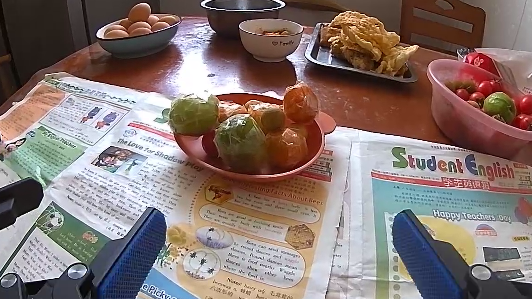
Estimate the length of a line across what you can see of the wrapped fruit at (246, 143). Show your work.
Real span ~ 4.3 cm
Edges: (217, 148), (266, 141)
Span in the image = sqrt((266 - 217)**2 + (148 - 141)**2) = 49 px
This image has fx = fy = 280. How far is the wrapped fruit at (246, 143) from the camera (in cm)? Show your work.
Depth = focal length * real span / span in the image = 280 * 4.3 / 49 = 24.6 cm
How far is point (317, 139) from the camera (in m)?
0.28
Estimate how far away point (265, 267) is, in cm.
19.4
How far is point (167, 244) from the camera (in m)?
0.20
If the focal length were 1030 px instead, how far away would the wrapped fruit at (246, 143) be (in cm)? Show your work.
Depth = focal length * real span / span in the image = 1030 * 4.3 / 49 = 90.4 cm
